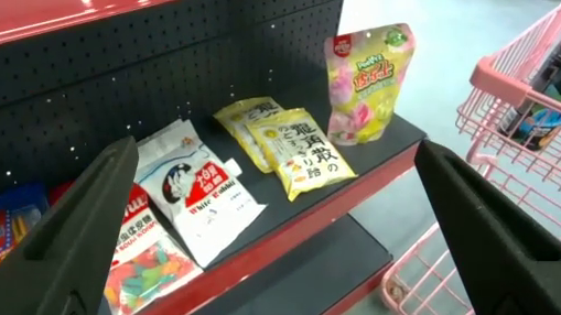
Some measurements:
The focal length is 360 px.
Tell me the distance between the camera and the pink-green pouch at column 371, row 73.
Answer:
61.0 cm
What depth would a depth sensor at the camera report for the flat white candy bag at column 197, row 187?
Answer:
52.4 cm
Which of the yellow sachets at column 302, row 151 or the spot at column 459, row 57 is the shorter distance from the camera?
Answer:
The yellow sachets at column 302, row 151
What's the z-distance of the spot at column 478, row 288 from the camera?
Answer:
9.7 cm
What's the camera's distance to the spot at column 169, row 251?
Answer:
46.7 cm
distance the flat white candy bag at column 197, row 187 and the pink-green pouch at column 371, row 73
Answer:
34.1 cm
Checking: how far is the spot at column 29, row 201 from my camera right now?
Answer:
49.7 cm
What depth would a depth sensor at the camera report for the spot at column 153, row 312?
Answer:
43.5 cm
